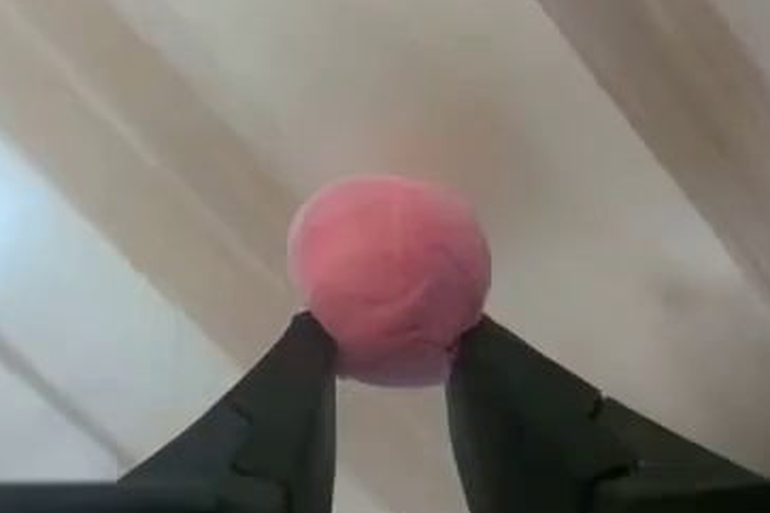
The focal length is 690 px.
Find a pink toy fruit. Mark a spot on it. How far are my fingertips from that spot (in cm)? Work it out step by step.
Where the fingertips would meet: pixel (389, 333), depth ≈ 10.9 cm
Pink toy fruit: pixel (388, 275), depth ≈ 9.5 cm
Forward = object depth - fingertip depth = 9.5 - 10.9 = -1.4 cm
Right of the fingertips ≈ -0.2 cm
Down from the fingertips ≈ -1.0 cm
Total distance = sqrt(forward^2 + right^2 + down^2) = sqrt((-1.4)^2 + (-0.2)^2 + (-1.0)^2) = 1.7 cm
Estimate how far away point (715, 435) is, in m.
0.137
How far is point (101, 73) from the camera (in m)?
0.124
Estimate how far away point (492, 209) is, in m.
0.124
